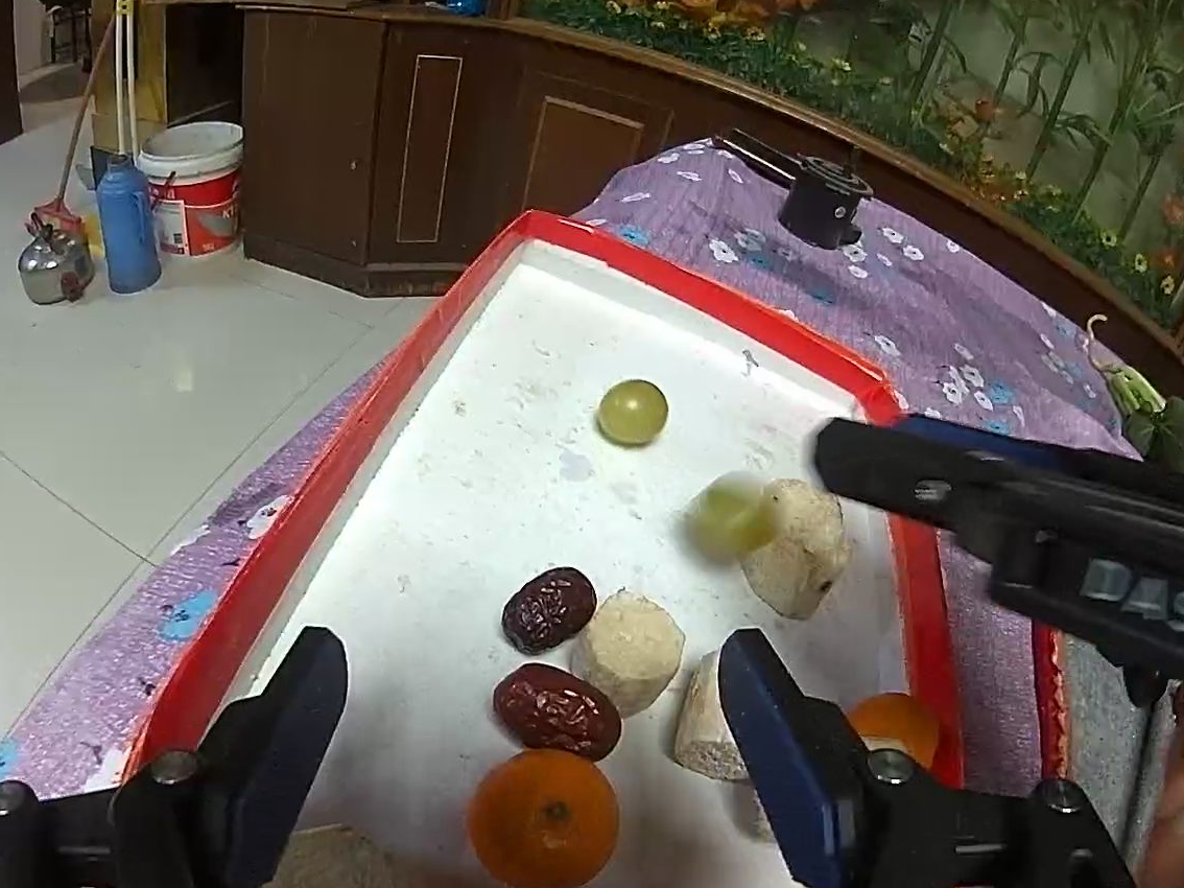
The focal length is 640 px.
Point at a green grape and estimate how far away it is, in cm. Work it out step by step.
Position in the image: (635, 407)
Edges: (607, 437), (657, 388)
Size in the image = √((657 − 607)² + (437 − 388)²) = 70 px
Real size ≈ 2.5 cm
Distance = focal length × real size ÷ size in the image = 640 × 2.5 ÷ 70 = 22.9 cm
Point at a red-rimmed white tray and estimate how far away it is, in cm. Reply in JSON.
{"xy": [473, 473], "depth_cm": 21.2}
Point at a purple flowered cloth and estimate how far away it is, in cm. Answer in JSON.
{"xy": [971, 351], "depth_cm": 41.4}
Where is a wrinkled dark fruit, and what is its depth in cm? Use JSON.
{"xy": [548, 709], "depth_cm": 14.3}
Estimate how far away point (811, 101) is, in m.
1.079
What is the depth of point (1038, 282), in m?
1.033
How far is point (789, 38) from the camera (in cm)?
102.6
